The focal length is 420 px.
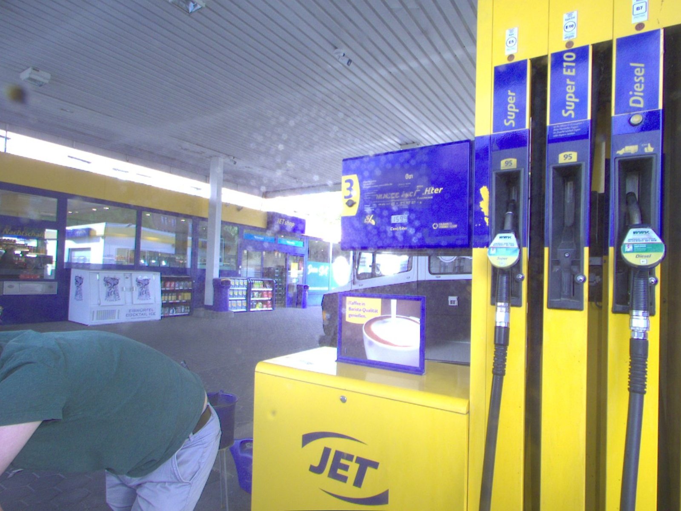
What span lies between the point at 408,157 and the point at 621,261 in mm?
742

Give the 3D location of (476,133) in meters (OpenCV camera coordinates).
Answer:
(0.40, -0.34, 1.21)

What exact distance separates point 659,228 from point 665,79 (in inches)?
16.6

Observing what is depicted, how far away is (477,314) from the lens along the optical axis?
16.9ft

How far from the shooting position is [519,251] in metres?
1.17

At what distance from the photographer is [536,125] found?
1.28 meters

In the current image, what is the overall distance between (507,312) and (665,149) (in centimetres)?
410

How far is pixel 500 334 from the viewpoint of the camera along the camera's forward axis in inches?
197

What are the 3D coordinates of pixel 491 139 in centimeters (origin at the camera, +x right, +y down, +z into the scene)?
(43, -31, 118)

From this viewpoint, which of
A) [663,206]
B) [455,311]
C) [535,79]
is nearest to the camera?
[663,206]

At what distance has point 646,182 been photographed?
1.21 metres

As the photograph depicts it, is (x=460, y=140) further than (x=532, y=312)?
No

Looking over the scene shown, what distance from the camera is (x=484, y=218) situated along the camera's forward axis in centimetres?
120

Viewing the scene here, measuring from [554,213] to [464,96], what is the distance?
542 millimetres

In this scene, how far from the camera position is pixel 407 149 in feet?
4.47

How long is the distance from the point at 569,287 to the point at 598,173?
1.10 feet

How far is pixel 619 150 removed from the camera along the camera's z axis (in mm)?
1030

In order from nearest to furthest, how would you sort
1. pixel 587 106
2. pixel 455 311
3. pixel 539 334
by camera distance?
pixel 587 106
pixel 539 334
pixel 455 311

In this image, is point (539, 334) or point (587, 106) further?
point (539, 334)

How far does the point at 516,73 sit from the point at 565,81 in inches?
4.9

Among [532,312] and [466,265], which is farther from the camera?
[532,312]

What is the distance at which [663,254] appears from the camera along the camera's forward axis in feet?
3.52

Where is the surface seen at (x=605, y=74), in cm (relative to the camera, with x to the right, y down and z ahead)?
(80, -52, 127)
